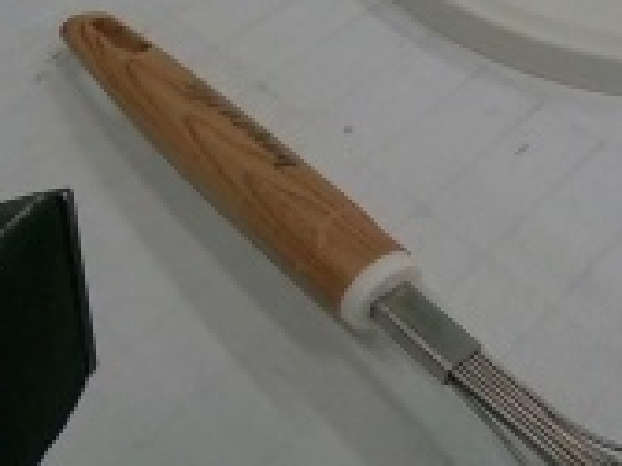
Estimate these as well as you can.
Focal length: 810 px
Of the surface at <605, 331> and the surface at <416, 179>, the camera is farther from the surface at <416, 179>.
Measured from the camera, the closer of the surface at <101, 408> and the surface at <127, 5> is the surface at <101, 408>.
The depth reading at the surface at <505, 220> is 18.9 cm.
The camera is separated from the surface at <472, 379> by 15.5 cm.
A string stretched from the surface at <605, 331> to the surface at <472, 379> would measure 3.7 cm.
